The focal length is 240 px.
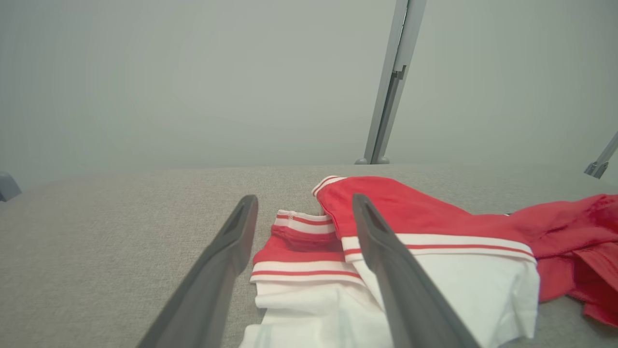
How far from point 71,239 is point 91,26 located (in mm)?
471

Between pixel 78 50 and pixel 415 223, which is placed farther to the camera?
pixel 78 50

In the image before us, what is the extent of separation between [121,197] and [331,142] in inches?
20.10

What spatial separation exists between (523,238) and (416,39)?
22.19 inches

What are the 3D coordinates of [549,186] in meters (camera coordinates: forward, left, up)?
(0.391, -0.417, -0.003)

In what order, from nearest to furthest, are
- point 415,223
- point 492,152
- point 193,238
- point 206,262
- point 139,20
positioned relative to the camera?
point 206,262 → point 415,223 → point 193,238 → point 139,20 → point 492,152

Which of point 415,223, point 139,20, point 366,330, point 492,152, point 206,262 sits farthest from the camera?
point 492,152

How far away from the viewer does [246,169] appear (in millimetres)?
376

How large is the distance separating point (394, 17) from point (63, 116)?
0.797m

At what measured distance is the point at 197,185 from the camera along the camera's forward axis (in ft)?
1.059

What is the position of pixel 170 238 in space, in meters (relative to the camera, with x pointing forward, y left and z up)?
(0.231, 0.136, -0.052)

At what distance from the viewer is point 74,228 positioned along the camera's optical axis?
23.7 centimetres

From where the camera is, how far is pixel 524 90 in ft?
2.261

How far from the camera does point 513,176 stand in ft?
1.363

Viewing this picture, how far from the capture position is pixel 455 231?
0.644 ft

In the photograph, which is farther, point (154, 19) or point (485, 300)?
point (154, 19)

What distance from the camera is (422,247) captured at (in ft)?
0.603

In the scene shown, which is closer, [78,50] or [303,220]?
[303,220]

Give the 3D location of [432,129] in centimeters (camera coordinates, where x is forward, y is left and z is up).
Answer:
(71.7, -37.9, 17.0)

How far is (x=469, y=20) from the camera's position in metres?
0.563

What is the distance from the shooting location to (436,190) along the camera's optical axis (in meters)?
0.343

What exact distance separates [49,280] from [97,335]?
0.269 feet

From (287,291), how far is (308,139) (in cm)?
53.1
